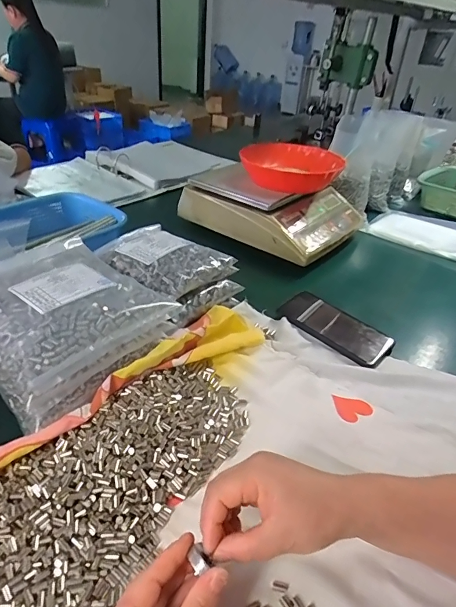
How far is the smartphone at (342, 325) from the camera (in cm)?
59.5
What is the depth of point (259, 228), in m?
0.842
